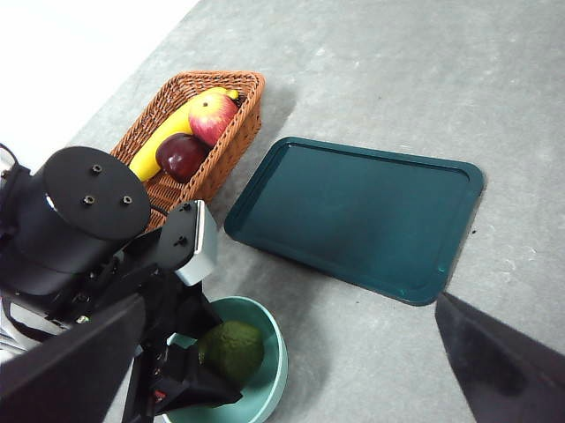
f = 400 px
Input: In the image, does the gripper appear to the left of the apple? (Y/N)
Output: N
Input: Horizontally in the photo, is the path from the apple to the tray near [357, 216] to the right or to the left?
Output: right
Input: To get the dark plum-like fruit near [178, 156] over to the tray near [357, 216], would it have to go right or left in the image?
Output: right
